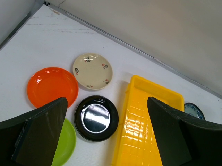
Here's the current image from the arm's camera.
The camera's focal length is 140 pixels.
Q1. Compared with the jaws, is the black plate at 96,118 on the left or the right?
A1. left

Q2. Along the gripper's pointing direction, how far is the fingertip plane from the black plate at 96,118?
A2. 11.5 cm

